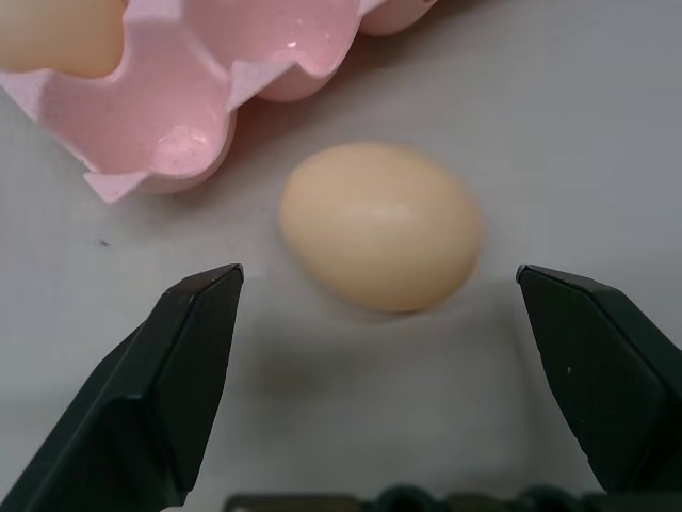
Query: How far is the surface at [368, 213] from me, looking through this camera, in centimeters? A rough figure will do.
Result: 8 centimeters.
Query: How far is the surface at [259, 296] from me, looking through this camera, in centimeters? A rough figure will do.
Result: 11 centimeters.
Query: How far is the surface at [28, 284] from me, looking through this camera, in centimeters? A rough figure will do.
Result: 11 centimeters.
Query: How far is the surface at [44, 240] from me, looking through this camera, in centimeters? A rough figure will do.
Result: 12 centimeters.
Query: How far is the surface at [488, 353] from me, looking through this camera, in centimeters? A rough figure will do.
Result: 10 centimeters.
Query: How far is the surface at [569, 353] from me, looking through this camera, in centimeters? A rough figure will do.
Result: 8 centimeters.
